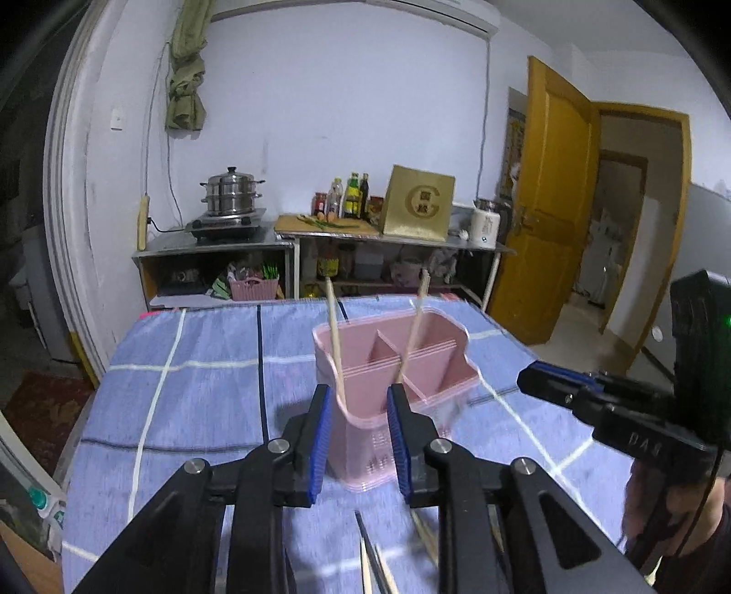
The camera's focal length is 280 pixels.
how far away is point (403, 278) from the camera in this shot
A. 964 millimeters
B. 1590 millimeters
B.

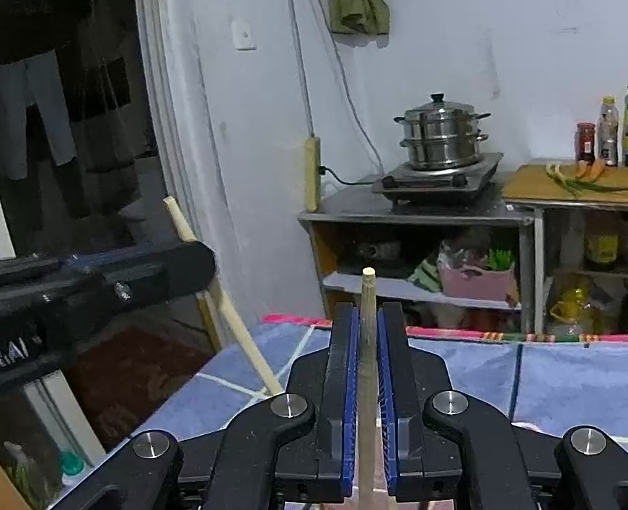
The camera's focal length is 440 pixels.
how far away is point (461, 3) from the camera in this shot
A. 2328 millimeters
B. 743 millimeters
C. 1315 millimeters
C.

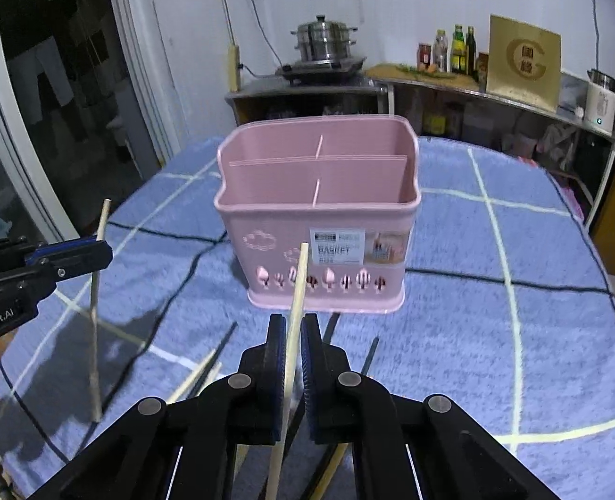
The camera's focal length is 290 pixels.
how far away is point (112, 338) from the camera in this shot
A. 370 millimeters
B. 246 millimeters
B.

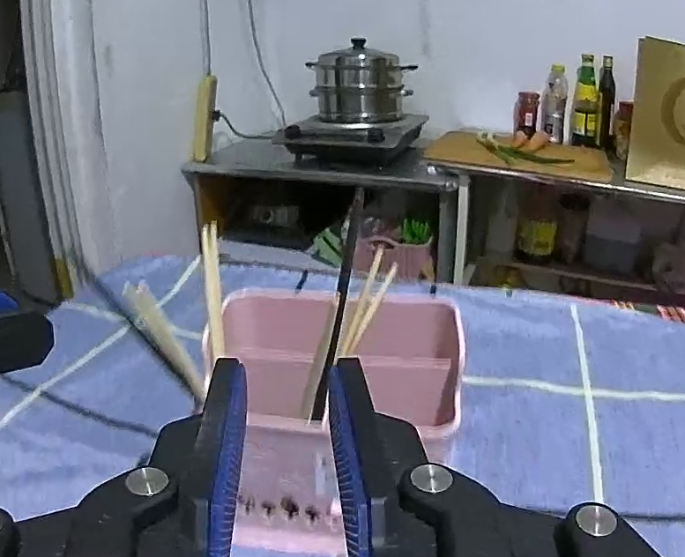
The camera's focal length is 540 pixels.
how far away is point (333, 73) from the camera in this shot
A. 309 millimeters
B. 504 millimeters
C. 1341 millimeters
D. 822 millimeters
C.

